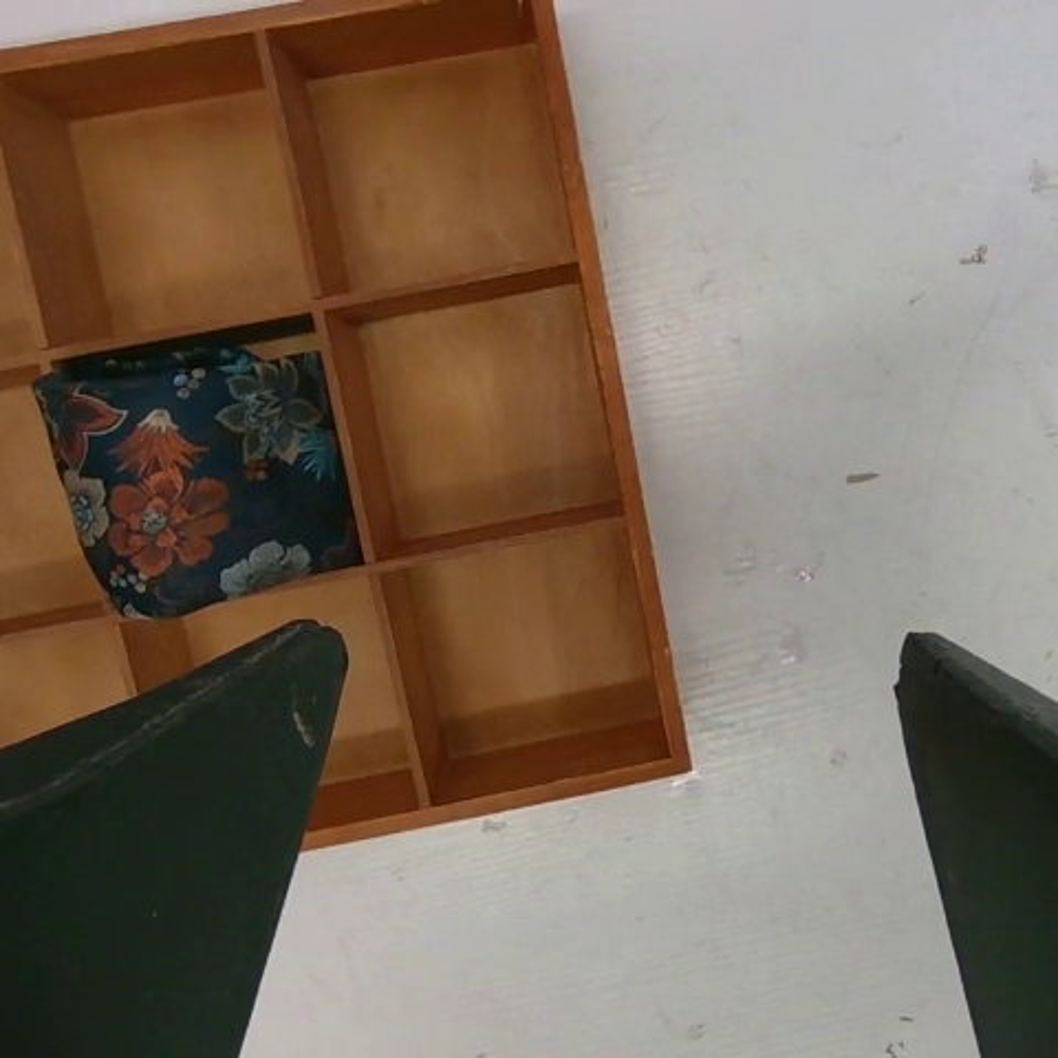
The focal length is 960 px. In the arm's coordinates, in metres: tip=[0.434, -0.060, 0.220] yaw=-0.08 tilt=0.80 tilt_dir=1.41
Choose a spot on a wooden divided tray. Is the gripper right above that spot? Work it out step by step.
Wooden divided tray: pixel (292, 166)
Where the gripper would land: (592, 535)
Offset right in the image ≈ -0.094 m
Offset up in the image ≈ 0.117 m
Image right, in the arm's axes = (cos(yaw), sin(yaw)) = (cos(-0.08), sin(-0.08)) = (0.997, -0.080)
Image up, in the arm's axes = (-sin(yaw), cos(yaw)) = (0.080, 0.997)
Move = offset right · image right + offset up · image up = -0.094 · (0.997, -0.080) + 0.117 · (0.080, 0.997) = (-0.084, 0.124) m
Goal = tip + move = (0.434, -0.060) + (-0.084, 0.124) = (0.350, 0.064) m
Distance to move = √((-0.084)² + 0.124²) = 0.150 m
Lined up (within 0.02 m)? 0.150 ≥ 0.02, so no
